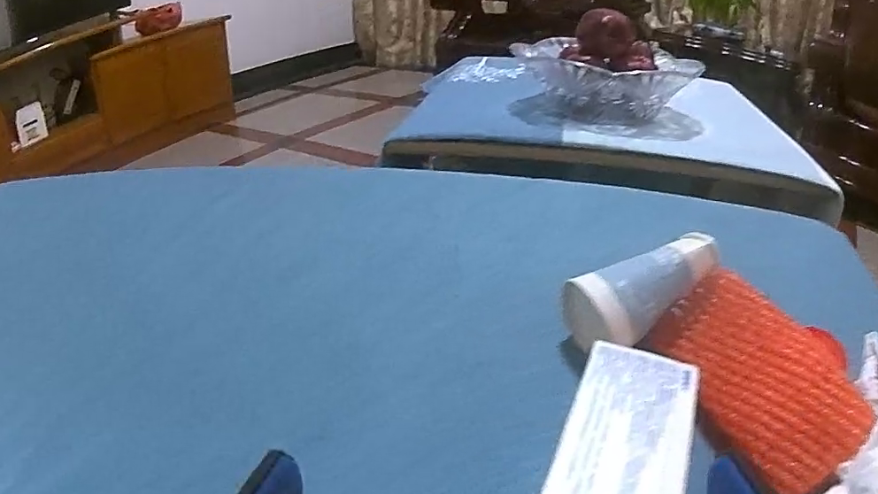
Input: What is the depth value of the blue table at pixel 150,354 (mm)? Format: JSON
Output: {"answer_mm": 299}
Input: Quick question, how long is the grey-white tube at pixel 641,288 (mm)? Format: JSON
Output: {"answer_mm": 93}
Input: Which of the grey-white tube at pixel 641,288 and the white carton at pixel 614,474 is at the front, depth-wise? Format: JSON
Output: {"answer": "white carton"}
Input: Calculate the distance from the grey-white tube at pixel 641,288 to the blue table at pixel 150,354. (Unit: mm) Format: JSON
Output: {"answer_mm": 304}
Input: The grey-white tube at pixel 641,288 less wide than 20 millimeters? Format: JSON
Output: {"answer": false}
